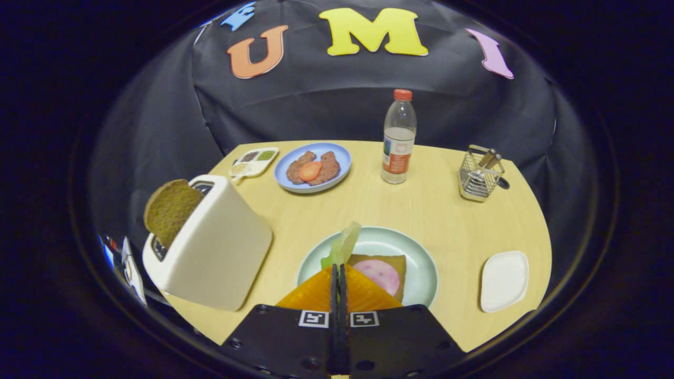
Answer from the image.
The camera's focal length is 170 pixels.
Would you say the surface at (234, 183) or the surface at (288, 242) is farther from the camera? The surface at (234, 183).
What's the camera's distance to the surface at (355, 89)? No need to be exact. 51 cm.
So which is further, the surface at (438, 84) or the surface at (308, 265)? The surface at (438, 84).
